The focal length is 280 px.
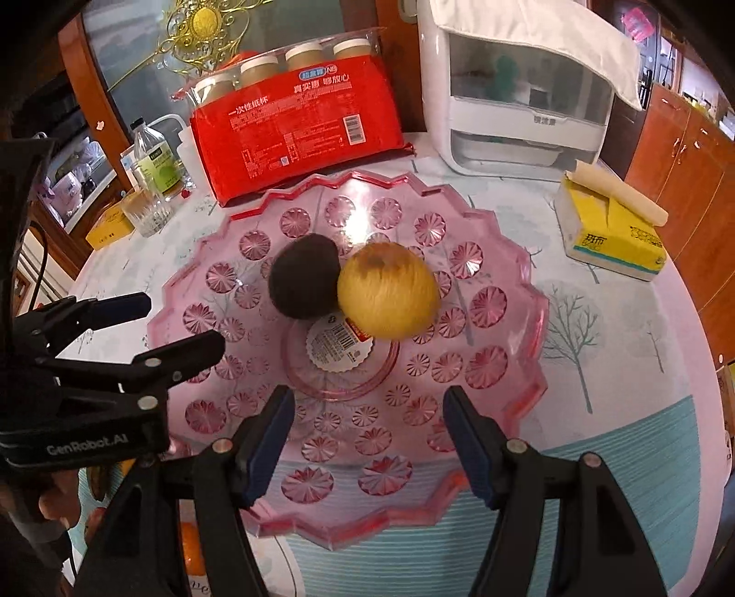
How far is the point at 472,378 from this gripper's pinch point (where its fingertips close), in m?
0.065

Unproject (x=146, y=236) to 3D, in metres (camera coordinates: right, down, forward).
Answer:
(-0.399, -0.143, 0.373)

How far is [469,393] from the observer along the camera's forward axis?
0.149m

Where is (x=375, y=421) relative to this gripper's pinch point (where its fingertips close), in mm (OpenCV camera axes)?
(3, 31, 43)

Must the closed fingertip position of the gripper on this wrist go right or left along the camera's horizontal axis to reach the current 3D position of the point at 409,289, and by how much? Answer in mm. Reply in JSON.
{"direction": "right", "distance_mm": 22}

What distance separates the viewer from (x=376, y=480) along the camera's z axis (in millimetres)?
124

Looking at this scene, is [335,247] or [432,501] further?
[335,247]

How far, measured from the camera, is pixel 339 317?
231 mm

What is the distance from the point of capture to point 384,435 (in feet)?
0.518

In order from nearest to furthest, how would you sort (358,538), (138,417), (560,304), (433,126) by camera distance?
(138,417)
(358,538)
(560,304)
(433,126)

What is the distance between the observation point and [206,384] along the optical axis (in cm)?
17.3

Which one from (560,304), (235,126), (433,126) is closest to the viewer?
(560,304)

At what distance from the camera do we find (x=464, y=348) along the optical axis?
174mm

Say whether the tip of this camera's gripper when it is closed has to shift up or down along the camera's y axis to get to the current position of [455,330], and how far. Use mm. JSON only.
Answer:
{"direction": "up", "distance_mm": 26}

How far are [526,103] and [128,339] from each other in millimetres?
560

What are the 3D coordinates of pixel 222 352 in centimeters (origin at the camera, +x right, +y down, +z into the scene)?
(-7.5, 1.9, 13.0)

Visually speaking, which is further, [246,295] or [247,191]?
[247,191]

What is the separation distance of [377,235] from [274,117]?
0.226 meters

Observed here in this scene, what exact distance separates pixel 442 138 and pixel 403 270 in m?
0.245

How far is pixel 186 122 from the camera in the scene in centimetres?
31.2

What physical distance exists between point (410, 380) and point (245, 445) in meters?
0.132

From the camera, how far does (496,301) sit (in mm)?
169

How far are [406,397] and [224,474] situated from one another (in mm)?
134

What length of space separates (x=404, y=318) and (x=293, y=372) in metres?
0.104

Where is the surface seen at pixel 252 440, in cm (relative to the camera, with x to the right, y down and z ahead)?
(-3.7, 4.0, 7.8)

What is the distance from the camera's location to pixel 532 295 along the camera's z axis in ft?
0.483

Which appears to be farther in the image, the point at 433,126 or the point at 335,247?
the point at 433,126
